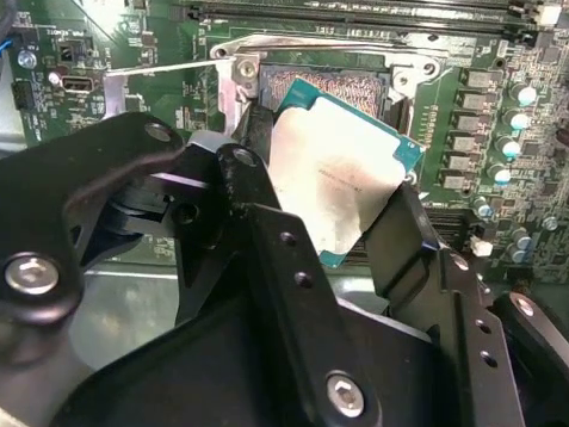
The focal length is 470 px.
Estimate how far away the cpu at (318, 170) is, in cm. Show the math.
Real size ≈ 4.1 cm
Edges: (270, 140), (380, 209)
Apparent size = √((380 - 270)² + (209 - 140)²) = 130 px
Distance from the camera = focal length × real size / apparent size = 470 × 4.1 / 130 = 14.8 cm
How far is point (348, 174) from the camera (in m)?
0.143
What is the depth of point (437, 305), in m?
0.105
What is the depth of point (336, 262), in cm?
15.9
